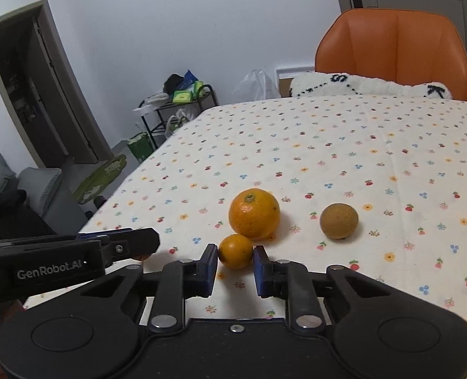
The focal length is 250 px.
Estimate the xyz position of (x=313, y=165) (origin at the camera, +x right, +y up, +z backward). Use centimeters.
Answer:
(8.0, 2.3, -23.8)

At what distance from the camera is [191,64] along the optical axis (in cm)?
169.1

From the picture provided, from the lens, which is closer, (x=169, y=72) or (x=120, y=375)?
(x=120, y=375)

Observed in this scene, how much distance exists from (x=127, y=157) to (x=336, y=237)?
248.3cm

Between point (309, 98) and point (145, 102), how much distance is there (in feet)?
5.62

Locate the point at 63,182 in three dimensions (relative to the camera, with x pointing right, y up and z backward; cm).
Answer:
(-102.7, 4.7, -123.9)

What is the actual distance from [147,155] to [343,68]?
179.5 centimetres

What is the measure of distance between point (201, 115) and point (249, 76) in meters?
1.09

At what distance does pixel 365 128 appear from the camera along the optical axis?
27.0 centimetres

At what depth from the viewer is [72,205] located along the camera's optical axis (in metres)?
1.30

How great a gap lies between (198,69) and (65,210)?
1352mm

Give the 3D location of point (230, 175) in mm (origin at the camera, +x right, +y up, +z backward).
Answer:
(-3, 15, -266)

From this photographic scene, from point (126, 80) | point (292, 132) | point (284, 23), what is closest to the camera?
point (292, 132)

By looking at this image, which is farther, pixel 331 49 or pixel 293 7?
pixel 293 7

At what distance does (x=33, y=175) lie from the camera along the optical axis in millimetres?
1233

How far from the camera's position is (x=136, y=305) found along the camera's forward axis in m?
0.07

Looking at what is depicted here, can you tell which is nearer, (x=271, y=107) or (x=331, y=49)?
(x=271, y=107)

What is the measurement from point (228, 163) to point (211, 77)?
5.422 ft

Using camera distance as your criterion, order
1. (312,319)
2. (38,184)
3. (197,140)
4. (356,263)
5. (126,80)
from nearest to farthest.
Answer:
(312,319), (356,263), (197,140), (38,184), (126,80)

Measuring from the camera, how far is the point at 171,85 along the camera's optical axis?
171.0cm

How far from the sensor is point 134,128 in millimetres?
2358

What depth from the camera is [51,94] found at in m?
2.15

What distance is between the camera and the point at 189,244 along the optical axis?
0.662 ft
